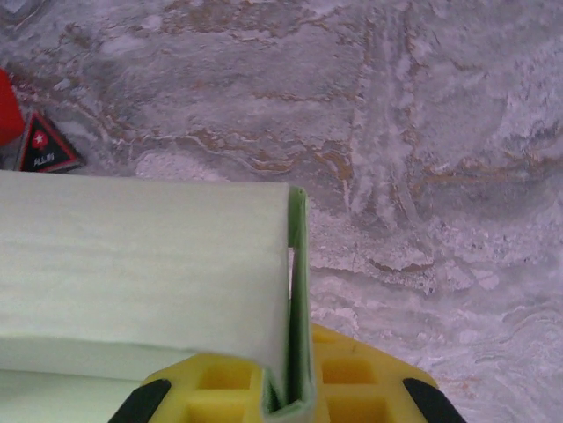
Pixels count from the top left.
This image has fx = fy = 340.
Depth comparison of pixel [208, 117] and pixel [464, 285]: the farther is pixel [208, 117].
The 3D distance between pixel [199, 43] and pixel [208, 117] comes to 58 millimetres.
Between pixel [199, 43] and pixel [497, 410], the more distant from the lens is pixel [199, 43].
